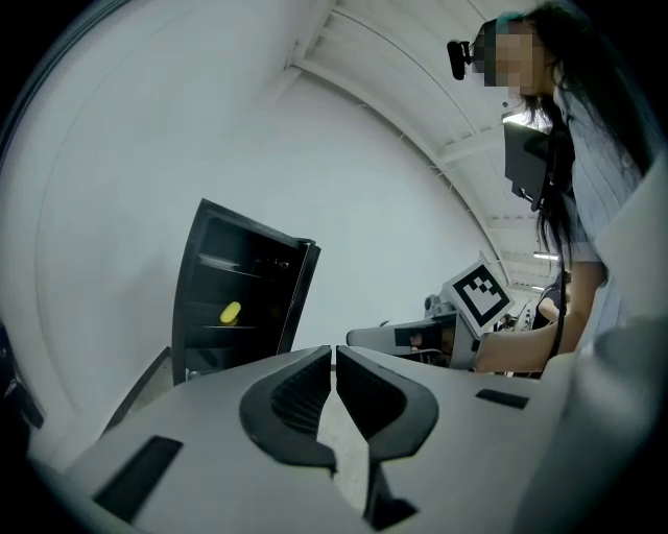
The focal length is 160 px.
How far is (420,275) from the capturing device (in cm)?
174.4

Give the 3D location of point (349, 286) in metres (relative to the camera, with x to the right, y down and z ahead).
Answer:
(0.129, 0.172, 1.376)

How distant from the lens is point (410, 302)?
172.2 cm

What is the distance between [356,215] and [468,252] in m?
2.295

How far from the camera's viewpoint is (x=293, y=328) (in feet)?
1.877

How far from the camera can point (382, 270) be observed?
4.946 ft

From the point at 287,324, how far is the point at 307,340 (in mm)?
809

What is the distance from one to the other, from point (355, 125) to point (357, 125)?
25mm

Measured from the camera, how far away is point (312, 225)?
3.940ft

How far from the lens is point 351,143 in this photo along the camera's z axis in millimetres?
1252

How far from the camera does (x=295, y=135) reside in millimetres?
1051

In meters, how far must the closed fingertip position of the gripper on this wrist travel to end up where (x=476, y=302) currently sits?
0.134

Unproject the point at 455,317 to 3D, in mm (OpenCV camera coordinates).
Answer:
(116, 49, 126)

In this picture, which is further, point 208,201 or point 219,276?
point 219,276

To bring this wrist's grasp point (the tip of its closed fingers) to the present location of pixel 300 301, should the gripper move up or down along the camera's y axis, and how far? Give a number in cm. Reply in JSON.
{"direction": "down", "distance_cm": 7.8}

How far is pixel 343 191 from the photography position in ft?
4.174

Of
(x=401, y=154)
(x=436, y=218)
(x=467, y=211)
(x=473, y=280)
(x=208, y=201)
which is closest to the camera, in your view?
(x=473, y=280)

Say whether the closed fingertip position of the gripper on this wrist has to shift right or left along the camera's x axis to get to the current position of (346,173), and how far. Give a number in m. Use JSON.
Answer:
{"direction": "right", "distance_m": 0.093}

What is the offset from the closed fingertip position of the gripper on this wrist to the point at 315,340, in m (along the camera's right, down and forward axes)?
(-0.170, 0.585, 1.175)

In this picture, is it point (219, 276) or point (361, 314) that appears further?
point (361, 314)

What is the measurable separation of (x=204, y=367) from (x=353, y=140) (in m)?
2.023

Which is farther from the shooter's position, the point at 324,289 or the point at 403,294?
the point at 403,294

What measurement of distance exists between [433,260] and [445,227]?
1.726 ft

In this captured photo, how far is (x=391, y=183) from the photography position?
146.6 cm

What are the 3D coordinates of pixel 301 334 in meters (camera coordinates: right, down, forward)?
(-0.275, 0.558, 1.228)

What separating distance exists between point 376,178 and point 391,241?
639 mm

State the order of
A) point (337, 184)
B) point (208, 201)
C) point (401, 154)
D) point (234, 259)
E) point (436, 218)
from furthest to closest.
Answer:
1. point (436, 218)
2. point (401, 154)
3. point (337, 184)
4. point (234, 259)
5. point (208, 201)
